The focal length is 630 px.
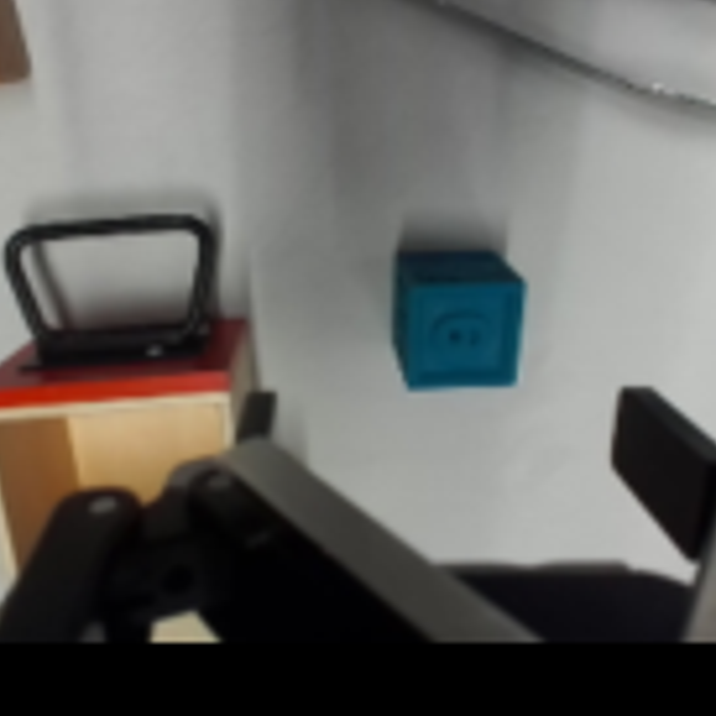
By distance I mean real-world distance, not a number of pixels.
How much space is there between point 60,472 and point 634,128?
1.159ft

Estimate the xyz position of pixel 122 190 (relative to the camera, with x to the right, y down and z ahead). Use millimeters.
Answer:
(-120, -85, 311)

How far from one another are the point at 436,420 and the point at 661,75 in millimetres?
214

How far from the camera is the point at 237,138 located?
30.5 cm

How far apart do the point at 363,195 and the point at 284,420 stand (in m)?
0.138

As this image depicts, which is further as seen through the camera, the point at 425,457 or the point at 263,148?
the point at 425,457

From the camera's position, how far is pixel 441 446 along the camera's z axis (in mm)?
387

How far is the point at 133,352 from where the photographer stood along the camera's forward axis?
0.962 ft

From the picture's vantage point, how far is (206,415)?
0.361 meters

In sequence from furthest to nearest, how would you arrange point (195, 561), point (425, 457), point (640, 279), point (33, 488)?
1. point (425, 457)
2. point (640, 279)
3. point (33, 488)
4. point (195, 561)

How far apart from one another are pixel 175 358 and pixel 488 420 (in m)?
0.190

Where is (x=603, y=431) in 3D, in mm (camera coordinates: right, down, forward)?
(146, 43, 391)

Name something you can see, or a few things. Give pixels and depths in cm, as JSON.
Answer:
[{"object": "blue cube", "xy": [457, 310], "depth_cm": 29.7}, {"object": "black handle", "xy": [117, 284], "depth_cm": 33.1}]

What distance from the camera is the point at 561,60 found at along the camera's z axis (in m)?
0.298

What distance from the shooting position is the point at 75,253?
12.70 inches

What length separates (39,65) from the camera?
28.4cm

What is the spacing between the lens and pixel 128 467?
1.209ft

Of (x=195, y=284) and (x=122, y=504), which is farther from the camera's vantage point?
(x=195, y=284)
